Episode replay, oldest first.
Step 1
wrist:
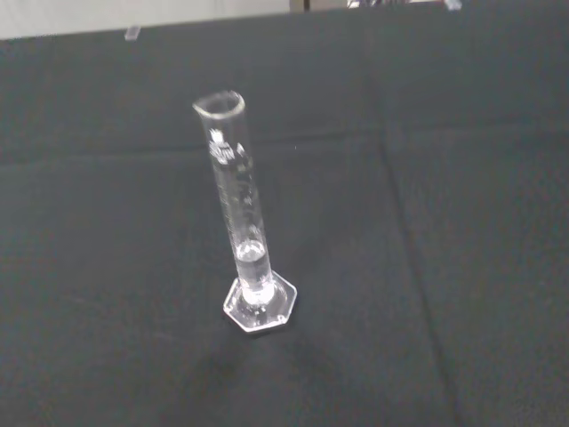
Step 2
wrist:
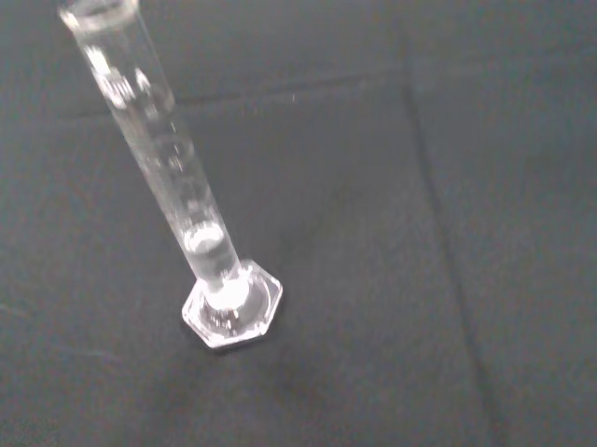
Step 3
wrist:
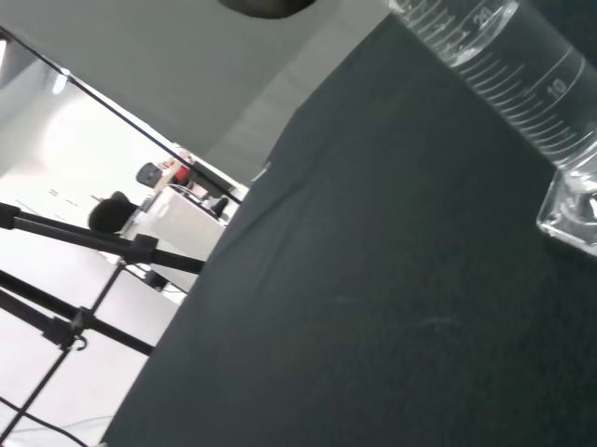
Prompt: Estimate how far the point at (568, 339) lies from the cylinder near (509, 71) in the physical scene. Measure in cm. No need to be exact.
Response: As the crow flies, the cylinder near (509, 71) to the point at (568, 339) is 8 centimeters.

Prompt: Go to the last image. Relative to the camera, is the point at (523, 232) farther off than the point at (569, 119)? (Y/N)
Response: Y

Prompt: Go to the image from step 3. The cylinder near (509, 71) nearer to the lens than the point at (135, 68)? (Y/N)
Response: Y

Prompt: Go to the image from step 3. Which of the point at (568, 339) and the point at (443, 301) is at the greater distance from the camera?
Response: Of the point at (568, 339) and the point at (443, 301), the camera is farther from the point at (443, 301).

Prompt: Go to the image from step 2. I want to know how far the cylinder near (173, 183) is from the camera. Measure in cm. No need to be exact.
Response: The picture puts the cylinder near (173, 183) at a depth of 26 centimeters.

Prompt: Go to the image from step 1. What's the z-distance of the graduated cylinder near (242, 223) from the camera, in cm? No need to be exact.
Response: In camera coordinates, the graduated cylinder near (242, 223) has a depth of 38 centimeters.

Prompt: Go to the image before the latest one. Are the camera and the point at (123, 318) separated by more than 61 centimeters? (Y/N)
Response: N

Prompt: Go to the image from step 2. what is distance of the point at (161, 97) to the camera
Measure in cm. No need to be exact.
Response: Relative to the camera, the point at (161, 97) sits at a depth of 23 centimeters.

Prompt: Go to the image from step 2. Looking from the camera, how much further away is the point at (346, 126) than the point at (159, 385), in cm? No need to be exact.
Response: The depth gap between the point at (159, 385) and the farther point at (346, 126) is 13 centimeters.

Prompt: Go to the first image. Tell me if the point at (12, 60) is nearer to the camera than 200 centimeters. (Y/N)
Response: Y

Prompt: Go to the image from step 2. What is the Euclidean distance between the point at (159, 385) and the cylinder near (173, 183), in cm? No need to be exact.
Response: The point at (159, 385) and the cylinder near (173, 183) are 13 centimeters apart.

